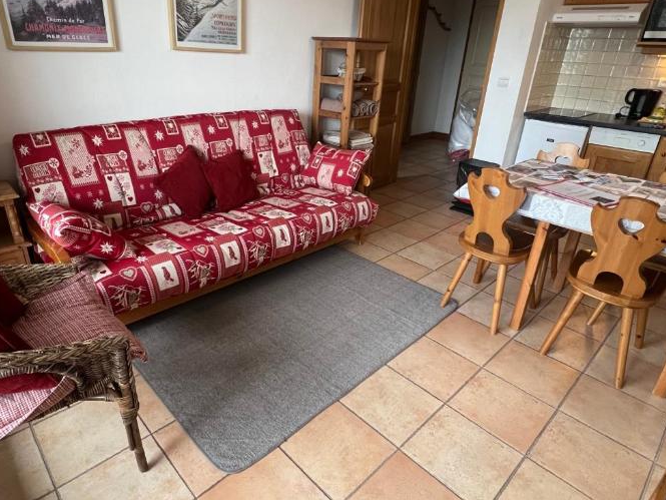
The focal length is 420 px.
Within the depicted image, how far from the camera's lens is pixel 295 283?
2605 millimetres

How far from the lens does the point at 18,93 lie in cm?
204

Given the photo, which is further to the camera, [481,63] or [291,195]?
[481,63]

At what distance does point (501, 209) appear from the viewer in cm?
203

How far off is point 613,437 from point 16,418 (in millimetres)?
2043

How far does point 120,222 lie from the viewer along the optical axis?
2.27m

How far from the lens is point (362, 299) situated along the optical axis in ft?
8.20

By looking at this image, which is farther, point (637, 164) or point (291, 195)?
point (637, 164)

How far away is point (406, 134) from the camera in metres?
6.19

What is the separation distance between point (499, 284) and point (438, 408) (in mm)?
751

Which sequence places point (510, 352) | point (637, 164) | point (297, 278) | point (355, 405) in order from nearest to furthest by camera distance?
point (355, 405), point (510, 352), point (297, 278), point (637, 164)

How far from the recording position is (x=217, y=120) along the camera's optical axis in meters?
2.72

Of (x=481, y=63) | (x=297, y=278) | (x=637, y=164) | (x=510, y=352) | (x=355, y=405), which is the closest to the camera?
(x=355, y=405)

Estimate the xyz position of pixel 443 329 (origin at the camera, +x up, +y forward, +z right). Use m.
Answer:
(-0.41, 2.30, 0.57)

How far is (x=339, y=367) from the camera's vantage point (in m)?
1.96

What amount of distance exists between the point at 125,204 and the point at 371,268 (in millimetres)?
1575

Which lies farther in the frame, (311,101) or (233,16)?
(311,101)

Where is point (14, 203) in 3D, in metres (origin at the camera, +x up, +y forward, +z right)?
(0.23, 1.94, -1.57)

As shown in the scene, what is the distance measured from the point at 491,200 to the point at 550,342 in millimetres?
735

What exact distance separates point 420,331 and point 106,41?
92.7 inches

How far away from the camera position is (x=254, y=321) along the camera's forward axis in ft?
7.29

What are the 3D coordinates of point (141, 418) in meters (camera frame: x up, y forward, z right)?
(-0.66, 1.63, -0.76)

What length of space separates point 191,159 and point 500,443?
211 cm
